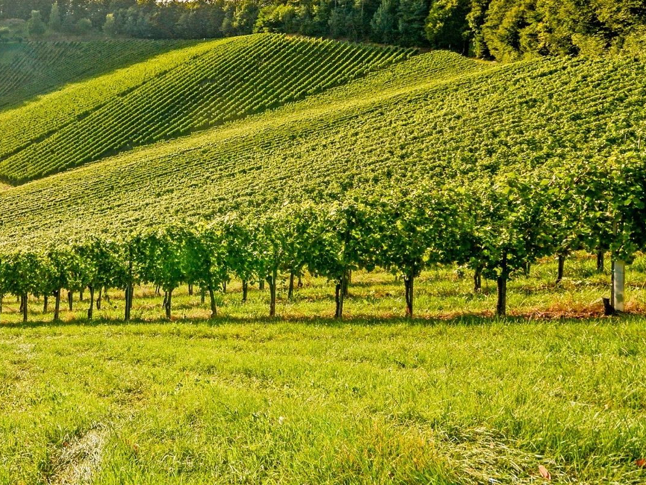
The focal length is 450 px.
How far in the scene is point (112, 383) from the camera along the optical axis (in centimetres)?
850

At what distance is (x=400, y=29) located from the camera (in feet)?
260

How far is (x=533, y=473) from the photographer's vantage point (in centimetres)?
316

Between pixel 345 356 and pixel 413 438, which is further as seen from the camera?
pixel 345 356

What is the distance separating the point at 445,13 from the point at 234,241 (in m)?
70.9

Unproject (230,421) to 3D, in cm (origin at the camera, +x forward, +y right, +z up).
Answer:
(486, -100, -194)

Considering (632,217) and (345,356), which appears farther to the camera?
(632,217)

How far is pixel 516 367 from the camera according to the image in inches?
253

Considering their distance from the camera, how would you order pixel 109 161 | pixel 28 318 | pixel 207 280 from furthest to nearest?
pixel 109 161
pixel 28 318
pixel 207 280

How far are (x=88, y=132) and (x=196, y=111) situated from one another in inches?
722

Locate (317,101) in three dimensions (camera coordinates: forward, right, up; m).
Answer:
(65.81, -0.78, 20.79)

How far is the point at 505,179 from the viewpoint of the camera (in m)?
11.9

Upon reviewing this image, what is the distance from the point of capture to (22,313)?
28.9 m

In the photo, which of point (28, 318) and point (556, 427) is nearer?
point (556, 427)

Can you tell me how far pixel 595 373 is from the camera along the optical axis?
5.62m

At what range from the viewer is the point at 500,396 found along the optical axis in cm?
462

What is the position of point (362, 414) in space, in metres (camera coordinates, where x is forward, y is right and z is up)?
(4.59, 0.41, -1.77)

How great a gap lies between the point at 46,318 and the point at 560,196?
2598cm

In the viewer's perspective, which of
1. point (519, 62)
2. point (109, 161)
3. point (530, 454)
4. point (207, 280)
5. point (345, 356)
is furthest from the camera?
point (109, 161)

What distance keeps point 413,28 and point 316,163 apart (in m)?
49.1

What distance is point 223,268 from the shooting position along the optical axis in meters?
19.1

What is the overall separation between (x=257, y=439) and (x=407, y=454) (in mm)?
1539

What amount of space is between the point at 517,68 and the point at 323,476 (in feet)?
188
